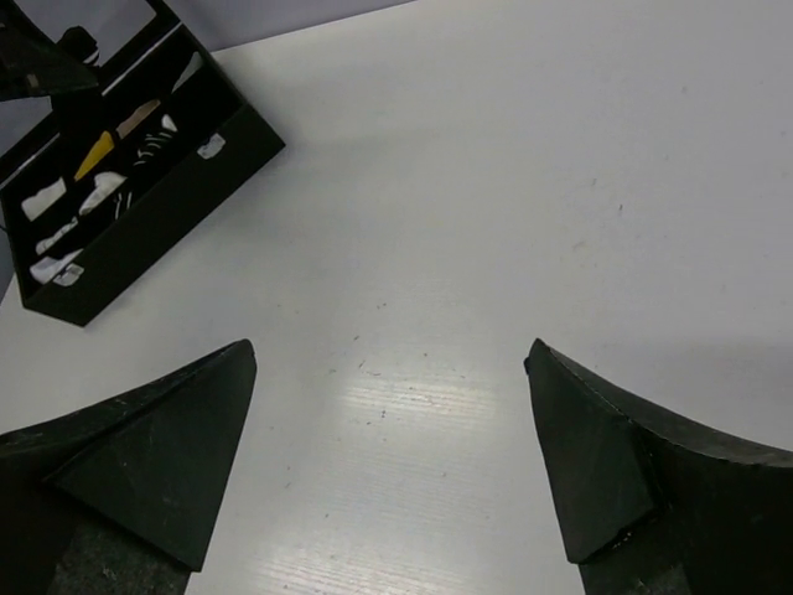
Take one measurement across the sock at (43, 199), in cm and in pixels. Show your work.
Physical size: about 6.9 cm
Edge pixels: (25, 213), (64, 184)
Size in the image = sqrt((64 - 25)^2 + (213 - 184)^2) = 49 px
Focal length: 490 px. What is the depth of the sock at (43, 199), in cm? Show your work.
Distance = focal length * physical size / size in the image = 490 * 6.9 / 49 = 69.0 cm
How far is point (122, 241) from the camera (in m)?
0.563
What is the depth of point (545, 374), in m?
0.131
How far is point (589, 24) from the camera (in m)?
0.503
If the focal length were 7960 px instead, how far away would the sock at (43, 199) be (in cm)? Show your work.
Distance = focal length * physical size / size in the image = 7960 * 6.9 / 49 = 1120.9 cm
